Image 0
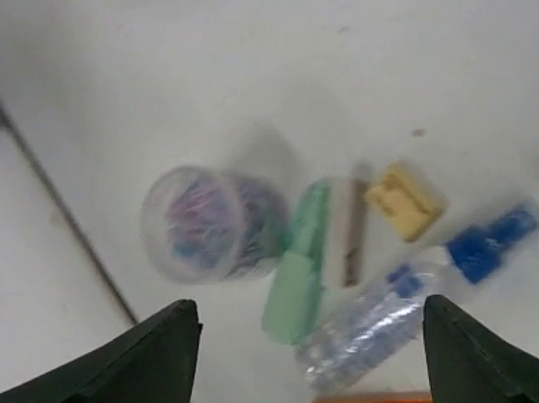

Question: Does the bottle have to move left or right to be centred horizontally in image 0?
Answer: left

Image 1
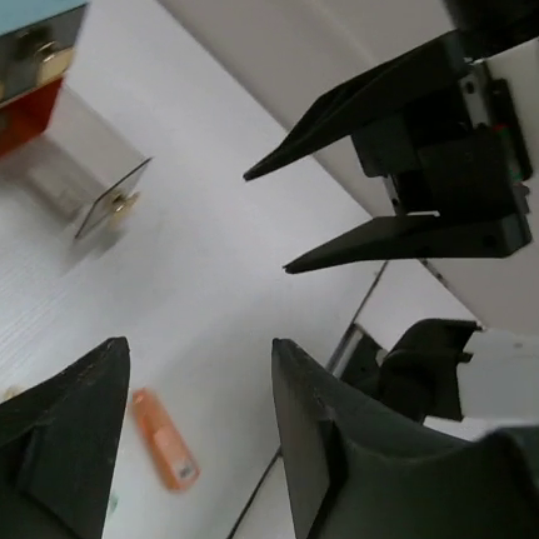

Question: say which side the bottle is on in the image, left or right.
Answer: left

